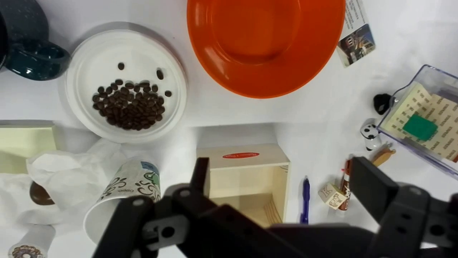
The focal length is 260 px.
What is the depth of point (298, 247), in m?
0.083
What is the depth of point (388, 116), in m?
0.383
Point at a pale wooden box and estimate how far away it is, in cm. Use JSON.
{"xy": [250, 167], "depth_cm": 36.0}
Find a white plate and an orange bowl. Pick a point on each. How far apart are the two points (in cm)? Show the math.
White plate: at (115, 47), depth ~ 31.5 cm
Orange bowl: at (264, 40), depth ~ 33.2 cm
Difference across the image ~ 18.2 cm
Depth difference = 33.2 - 31.5 = 1.7 cm
Straight-line distance = sqrt(difference across the image**2 + depth difference**2) = sqrt(18.2**2 + 1.7**2) = 18.3 cm
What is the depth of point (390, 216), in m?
0.092
